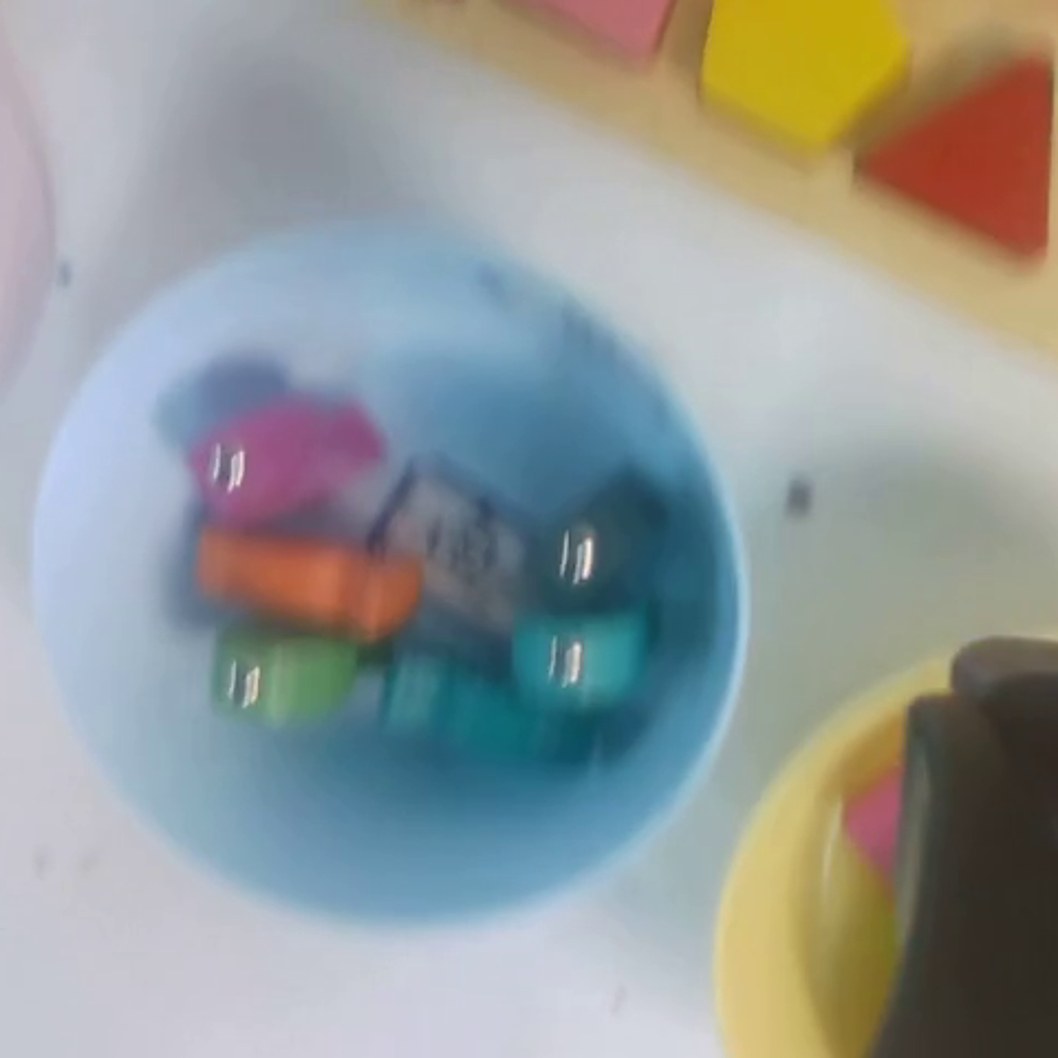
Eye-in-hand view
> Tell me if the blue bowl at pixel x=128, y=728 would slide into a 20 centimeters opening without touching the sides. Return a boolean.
true
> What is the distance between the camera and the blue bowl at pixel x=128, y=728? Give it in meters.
I'd say 0.232 meters.
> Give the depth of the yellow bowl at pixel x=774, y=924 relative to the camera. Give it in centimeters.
Somewhere near 24.1 centimeters.
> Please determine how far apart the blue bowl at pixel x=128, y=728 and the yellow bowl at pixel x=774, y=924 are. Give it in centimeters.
roughly 11.9 centimeters
